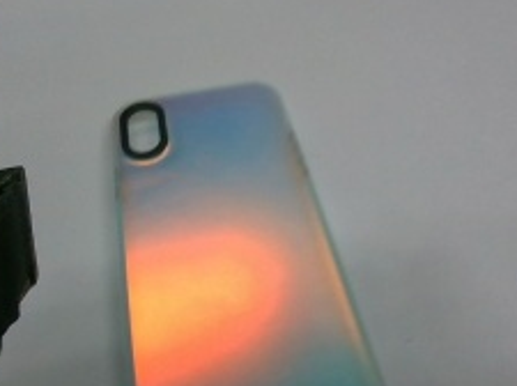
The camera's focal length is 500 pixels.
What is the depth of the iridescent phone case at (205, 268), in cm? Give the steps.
True span ~ 7.6 cm
Edges: (125, 272), (336, 262)
Apparent span = sqrt((336 - 125)**2 + (272 - 262)**2) = 211 px
Distance from the camera = focal length * true span / apparent span = 500 * 7.6 / 211 = 18.0 cm
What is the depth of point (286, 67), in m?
0.245
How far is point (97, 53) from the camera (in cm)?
25.3
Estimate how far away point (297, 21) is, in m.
0.267
